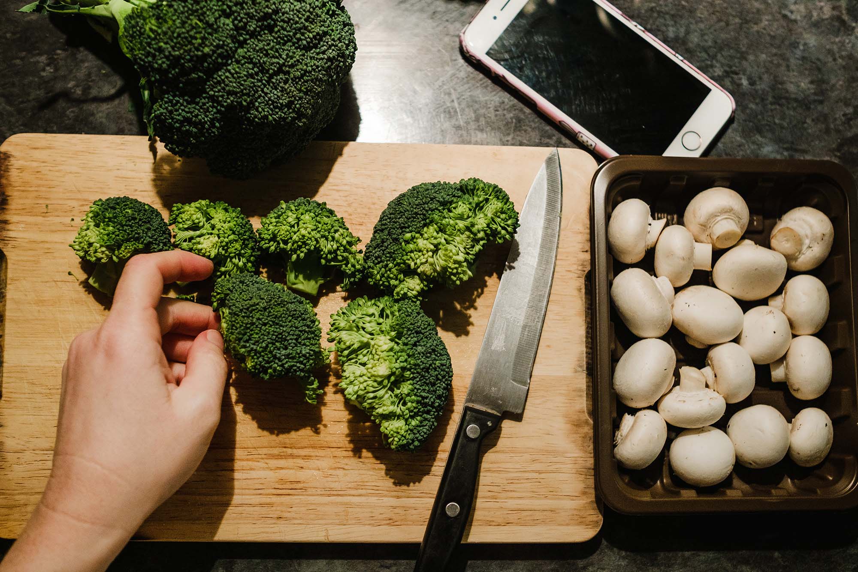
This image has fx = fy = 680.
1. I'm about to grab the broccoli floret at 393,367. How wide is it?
58 mm
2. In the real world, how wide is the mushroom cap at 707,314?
40 mm
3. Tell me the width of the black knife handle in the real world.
19 mm
